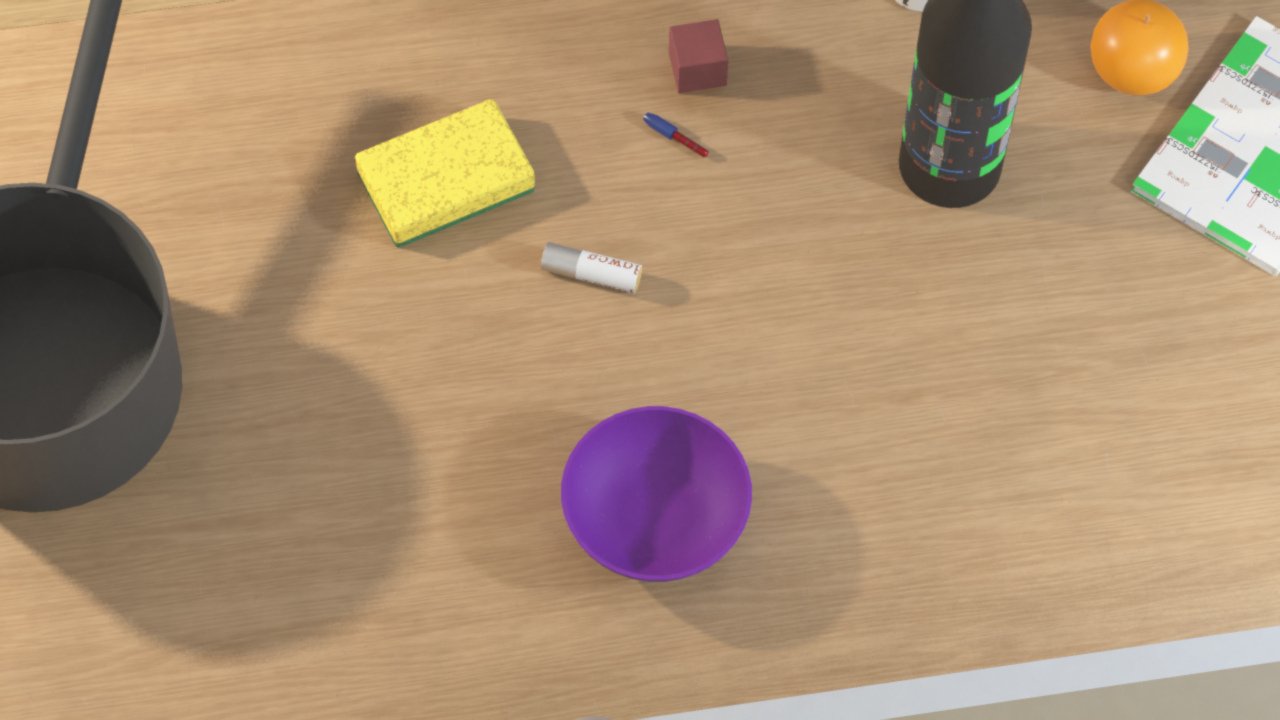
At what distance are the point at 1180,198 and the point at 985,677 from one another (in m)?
0.726

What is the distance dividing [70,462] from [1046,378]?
68.5 cm

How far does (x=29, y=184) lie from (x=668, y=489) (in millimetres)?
488

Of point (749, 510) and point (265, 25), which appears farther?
point (265, 25)

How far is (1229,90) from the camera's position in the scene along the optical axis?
2442 mm

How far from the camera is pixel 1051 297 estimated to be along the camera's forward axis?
93.43 inches

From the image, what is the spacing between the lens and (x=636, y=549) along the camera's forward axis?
2.274 m

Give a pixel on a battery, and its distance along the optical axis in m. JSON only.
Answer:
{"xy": [591, 267], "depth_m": 2.357}

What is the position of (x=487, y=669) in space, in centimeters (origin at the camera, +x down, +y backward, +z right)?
(21.0, -223.6, -10.3)

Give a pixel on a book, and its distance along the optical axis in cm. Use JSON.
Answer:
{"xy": [1228, 154], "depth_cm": 241.7}

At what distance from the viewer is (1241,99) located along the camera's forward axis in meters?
2.439

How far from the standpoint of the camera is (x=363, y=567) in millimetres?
2270

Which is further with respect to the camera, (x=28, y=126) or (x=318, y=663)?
(x=28, y=126)

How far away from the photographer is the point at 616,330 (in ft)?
7.731

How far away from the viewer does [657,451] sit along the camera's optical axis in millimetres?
2302

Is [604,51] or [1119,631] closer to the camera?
[1119,631]

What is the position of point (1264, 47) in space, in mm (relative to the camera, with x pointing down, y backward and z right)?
(-233, -2460, 465)

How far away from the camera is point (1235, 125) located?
2429 millimetres

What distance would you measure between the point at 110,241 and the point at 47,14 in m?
0.950
